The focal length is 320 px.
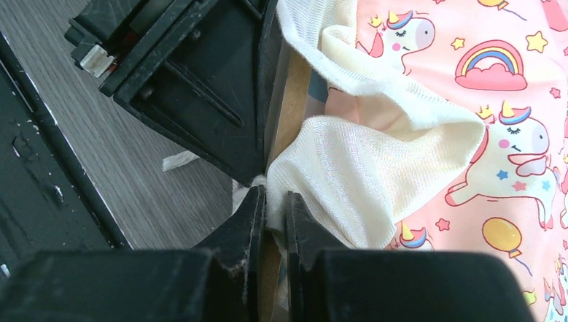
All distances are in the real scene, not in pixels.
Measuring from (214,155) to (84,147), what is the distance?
142 millimetres

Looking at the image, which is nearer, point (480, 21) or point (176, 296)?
point (176, 296)

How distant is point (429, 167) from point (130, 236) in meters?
0.209

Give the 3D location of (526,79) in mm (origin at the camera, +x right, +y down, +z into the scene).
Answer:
(126, -42, 162)

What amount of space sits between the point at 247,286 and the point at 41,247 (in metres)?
0.210

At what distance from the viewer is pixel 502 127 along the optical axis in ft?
0.505

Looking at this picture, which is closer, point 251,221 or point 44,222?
point 251,221

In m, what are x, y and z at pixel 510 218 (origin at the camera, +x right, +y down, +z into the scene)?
(0.104, 0.027, 0.145)

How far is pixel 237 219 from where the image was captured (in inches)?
4.06

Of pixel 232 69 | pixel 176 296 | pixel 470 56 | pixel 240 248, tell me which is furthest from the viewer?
pixel 470 56

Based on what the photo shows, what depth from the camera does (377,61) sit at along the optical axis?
16.1 centimetres

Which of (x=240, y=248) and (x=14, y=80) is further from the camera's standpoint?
(x=14, y=80)

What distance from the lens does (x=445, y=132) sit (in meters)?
0.149

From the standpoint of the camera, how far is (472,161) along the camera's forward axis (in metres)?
0.156

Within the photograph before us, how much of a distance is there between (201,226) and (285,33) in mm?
172

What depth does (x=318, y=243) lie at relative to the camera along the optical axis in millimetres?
84

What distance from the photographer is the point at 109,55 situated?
4.03 inches

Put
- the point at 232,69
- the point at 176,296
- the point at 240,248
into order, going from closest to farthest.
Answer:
the point at 176,296, the point at 240,248, the point at 232,69

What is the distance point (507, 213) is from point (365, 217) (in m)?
0.066

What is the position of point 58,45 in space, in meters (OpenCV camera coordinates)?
(-0.173, -0.089, 0.239)

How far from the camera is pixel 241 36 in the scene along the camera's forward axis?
13.4cm

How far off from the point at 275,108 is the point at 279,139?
21 millimetres

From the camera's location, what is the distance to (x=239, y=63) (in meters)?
0.138
